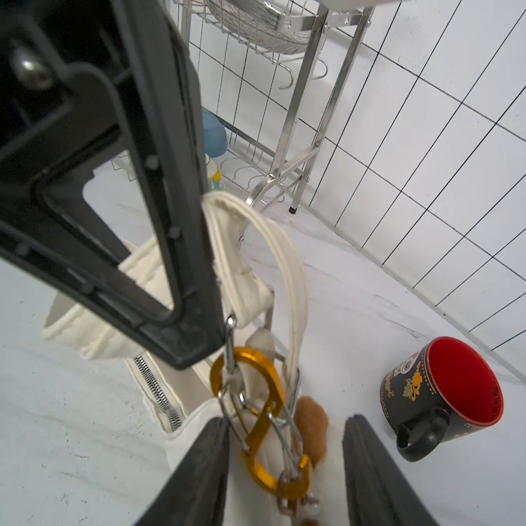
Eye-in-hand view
Question: In a sideways sweep starting at the far left edge of the camera view, does the gripper line up with the black mug before or after its current spot?
(a) before
(b) after
Answer: b

Question: To drag the black mug toward the centre of the photo, which way should it be pulled, left or right?
(a) left
(b) right
Answer: a

